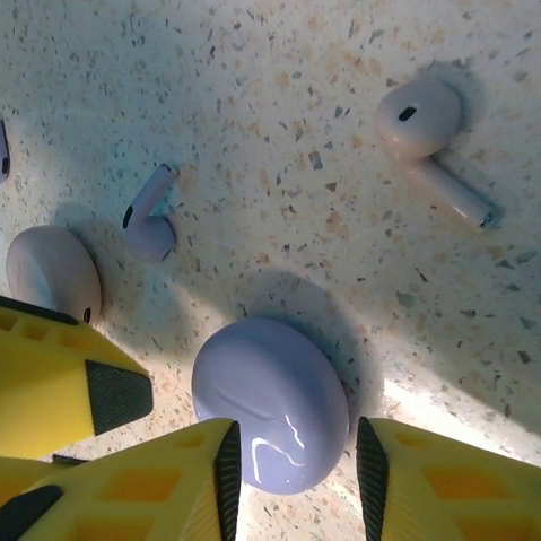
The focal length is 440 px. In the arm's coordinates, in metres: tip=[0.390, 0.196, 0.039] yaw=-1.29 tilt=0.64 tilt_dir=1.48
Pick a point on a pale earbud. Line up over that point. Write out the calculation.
Pale earbud: pixel (426, 134)
Spot straight below the gripper: (339, 403)
Gap right in the picture ≈ 0.017 m
Gap up in the picture ≈ 0.061 m
Picture right, in the arm's axes = (cos(yaw), sin(yaw)) = (cos(-1.29), sin(-1.29)) = (0.277, -0.961)
Picture up, in the arm's axes = (-sin(yaw), cos(yaw)) = (0.961, 0.277)
Move = gap right · picture right + gap up · picture up = 0.017 · (0.277, -0.961) + 0.061 · (0.961, 0.277) = (0.063, 0.001) m
New position = tip + move = (0.390, 0.196) + (0.063, 0.001) = (0.453, 0.197) m
Distance to move = √(0.063² + 0.001²) = 0.063 m
Lined up already (within 0.02 m)? 0.063 ≥ 0.02, so no
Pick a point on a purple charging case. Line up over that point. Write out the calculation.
Purple charging case: pixel (268, 394)
Spot straight below the gripper: (339, 403)
Gap right in the picture ≈ -0.015 m
Gap up in the picture ≈ 0.001 m
Picture right, in the arm's axes = (cos(yaw), sin(yaw)) = (cos(-1.29), sin(-1.29)) = (0.277, -0.961)
Picture up, in the arm's axes = (-sin(yaw), cos(yaw)) = (0.961, 0.277)
Move = gap right · picture right + gap up · picture up = -0.015 · (0.277, -0.961) + 0.001 · (0.961, 0.277) = (-0.003, 0.015) m
New position = tip + move = (0.390, 0.196) + (-0.003, 0.015) = (0.387, 0.211) m
Distance to move = √((-0.003)² + 0.015²) = 0.015 m
Lined up already (within 0.02 m)? 0.015 < 0.02, so yes
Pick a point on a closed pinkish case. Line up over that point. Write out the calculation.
Closed pinkish case: pixel (53, 270)
Spot straight below the gripper: (339, 403)
Gap right in the picture ≈ -0.122 m
Gap up in the picture ≈ 0.018 m
Picture right, in the arm's axes = (cos(yaw), sin(yaw)) = (cos(-1.29), sin(-1.29)) = (0.277, -0.961)
Picture up, in the arm's axes = (-sin(yaw), cos(yaw)) = (0.961, 0.277)
Move = gap right · picture right + gap up · picture up = -0.122 · (0.277, -0.961) + 0.018 · (0.961, 0.277) = (-0.016, 0.122) m
New position = tip + move = (0.390, 0.196) + (-0.016, 0.122) = (0.374, 0.318) m
Distance to move = √((-0.016)² + 0.122²) = 0.123 m
Lined up already (within 0.02 m)? 0.123 ≥ 0.02, so no
